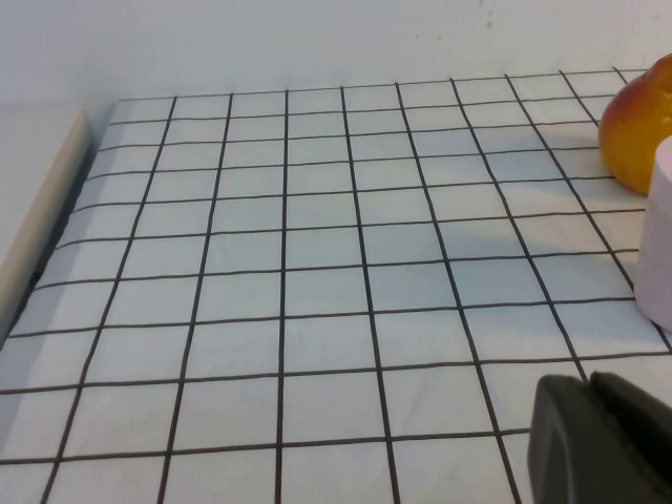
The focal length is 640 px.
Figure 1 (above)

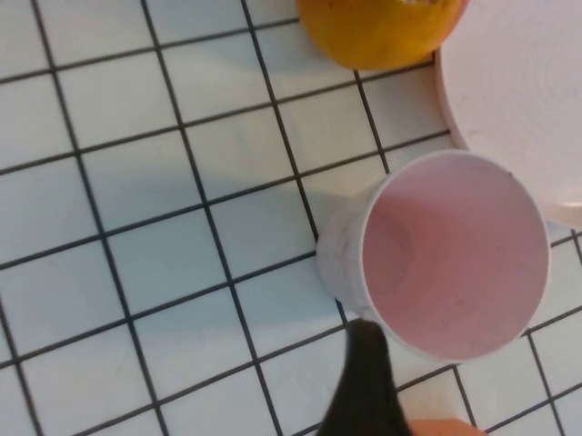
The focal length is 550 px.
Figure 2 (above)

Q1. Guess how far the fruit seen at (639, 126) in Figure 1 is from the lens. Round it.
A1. 39 centimeters

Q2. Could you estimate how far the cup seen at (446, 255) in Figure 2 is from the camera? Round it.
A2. 28 centimeters

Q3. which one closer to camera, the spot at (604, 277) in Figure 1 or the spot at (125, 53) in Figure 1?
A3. the spot at (604, 277) in Figure 1

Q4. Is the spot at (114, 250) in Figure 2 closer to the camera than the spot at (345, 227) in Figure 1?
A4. yep

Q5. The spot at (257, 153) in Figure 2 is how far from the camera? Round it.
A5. 29 centimeters

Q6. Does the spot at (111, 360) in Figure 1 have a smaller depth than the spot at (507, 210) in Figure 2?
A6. nope

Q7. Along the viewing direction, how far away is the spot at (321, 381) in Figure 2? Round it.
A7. 29 centimeters

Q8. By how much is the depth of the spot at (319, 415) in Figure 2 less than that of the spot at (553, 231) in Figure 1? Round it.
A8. 11 centimeters

